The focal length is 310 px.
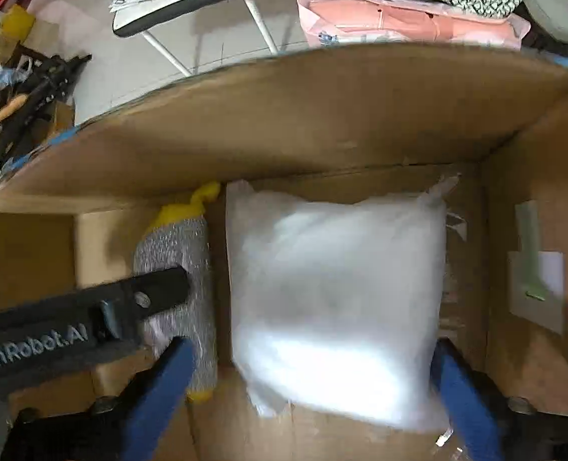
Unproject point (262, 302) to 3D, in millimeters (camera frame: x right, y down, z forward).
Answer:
(-9, 30, 125)

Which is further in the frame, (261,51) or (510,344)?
(261,51)

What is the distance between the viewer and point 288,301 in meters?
0.119

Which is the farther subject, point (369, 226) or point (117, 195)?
point (117, 195)

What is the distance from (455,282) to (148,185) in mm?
175

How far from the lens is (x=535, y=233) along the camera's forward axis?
9.2cm

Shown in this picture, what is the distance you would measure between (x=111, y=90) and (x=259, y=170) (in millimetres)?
1482

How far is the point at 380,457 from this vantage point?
15.5 centimetres

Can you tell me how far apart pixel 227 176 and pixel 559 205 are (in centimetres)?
15.1

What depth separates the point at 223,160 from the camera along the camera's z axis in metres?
0.130

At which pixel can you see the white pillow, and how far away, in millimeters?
(338, 295), 110 millimeters

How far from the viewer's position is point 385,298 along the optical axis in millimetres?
102

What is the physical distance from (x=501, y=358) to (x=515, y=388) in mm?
21

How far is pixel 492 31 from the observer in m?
0.439

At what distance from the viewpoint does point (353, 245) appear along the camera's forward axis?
0.112 m

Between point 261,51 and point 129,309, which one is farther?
point 261,51

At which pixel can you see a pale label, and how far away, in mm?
[539,285], 89 mm

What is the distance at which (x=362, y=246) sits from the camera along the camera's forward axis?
0.110 metres

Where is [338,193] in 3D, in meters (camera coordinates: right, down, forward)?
(0.029, -0.020, 0.163)
